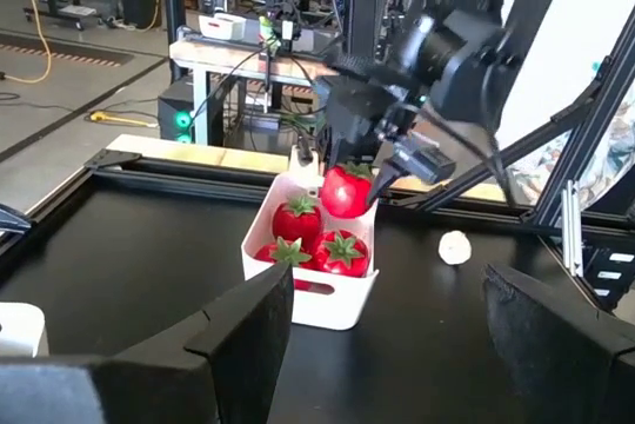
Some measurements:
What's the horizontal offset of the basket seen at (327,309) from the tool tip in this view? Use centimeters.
Left 4.2 cm
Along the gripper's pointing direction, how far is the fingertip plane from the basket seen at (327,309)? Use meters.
0.238 m
